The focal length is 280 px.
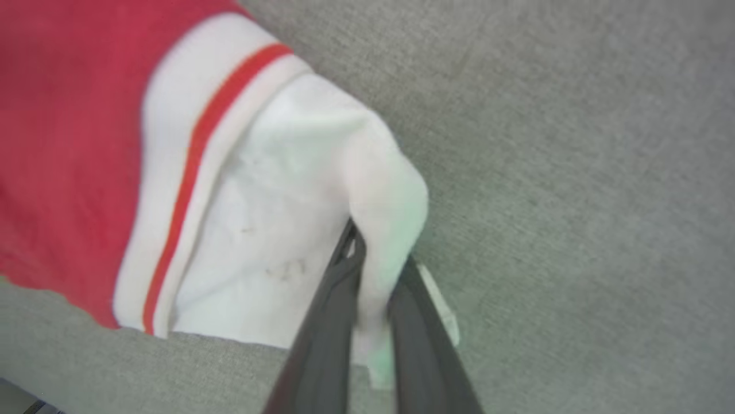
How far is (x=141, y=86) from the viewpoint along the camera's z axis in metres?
0.08

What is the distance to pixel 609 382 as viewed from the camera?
0.11 m

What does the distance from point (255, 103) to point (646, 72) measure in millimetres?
125

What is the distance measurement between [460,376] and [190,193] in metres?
0.09

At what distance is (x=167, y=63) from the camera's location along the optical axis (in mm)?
80

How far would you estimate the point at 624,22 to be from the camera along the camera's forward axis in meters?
0.09

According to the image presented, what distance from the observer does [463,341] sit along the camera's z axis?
0.11 m

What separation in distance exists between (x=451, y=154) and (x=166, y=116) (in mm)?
89

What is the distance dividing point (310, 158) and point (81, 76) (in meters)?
0.08

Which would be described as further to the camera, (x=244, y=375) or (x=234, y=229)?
(x=244, y=375)

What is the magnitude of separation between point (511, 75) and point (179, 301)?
0.447 feet

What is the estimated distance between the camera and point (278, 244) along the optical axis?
0.311 feet

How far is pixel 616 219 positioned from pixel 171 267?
157mm

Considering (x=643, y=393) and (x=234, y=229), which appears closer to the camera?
(x=234, y=229)

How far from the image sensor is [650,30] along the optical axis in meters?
0.09

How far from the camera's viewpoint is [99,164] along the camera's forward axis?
0.290 feet

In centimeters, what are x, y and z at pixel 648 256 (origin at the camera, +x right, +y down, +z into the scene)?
(10.6, 2.1, 10.1)

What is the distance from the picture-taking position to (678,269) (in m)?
0.10

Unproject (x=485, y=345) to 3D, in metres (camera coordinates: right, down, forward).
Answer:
(0.047, 0.056, 0.108)

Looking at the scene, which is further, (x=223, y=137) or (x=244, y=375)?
(x=244, y=375)

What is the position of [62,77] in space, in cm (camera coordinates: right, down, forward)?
(-9.6, -3.9, 8.4)
